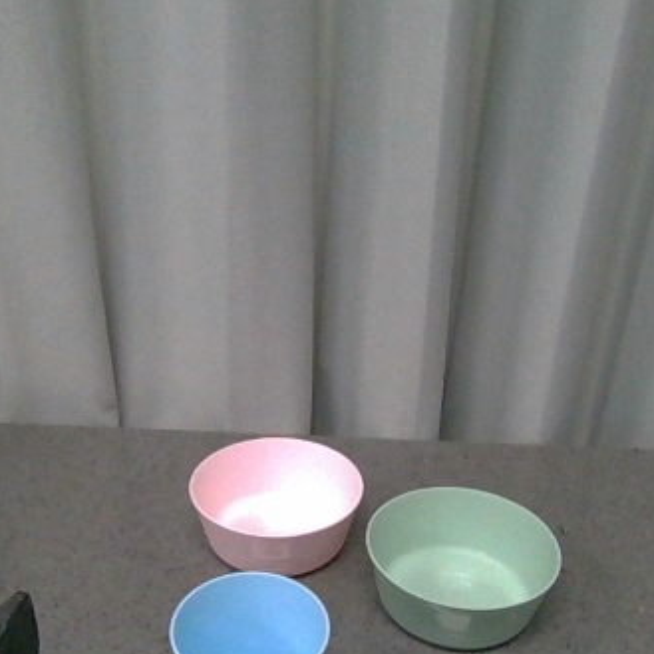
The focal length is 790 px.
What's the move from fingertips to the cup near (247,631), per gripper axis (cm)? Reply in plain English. For the tool tip to get to the cup near (247,631), move it 2.7 centimeters to the left, 23.5 centimeters down and 24.1 centimeters forward.
